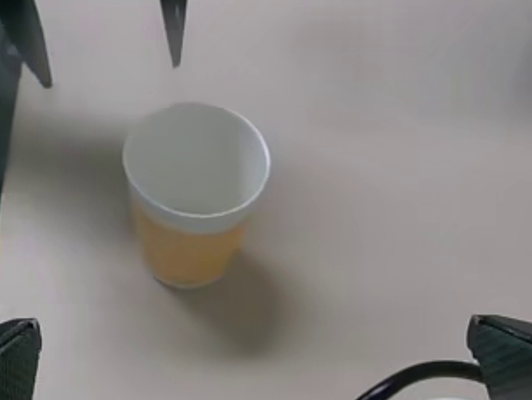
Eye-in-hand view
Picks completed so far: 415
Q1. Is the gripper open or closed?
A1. It looks open.

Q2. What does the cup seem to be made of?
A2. It seems to be made of paper or thin plastic.

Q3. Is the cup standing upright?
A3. Yes, it is.

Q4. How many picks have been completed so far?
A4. 415 picks

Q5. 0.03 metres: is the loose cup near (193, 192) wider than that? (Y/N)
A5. Y.

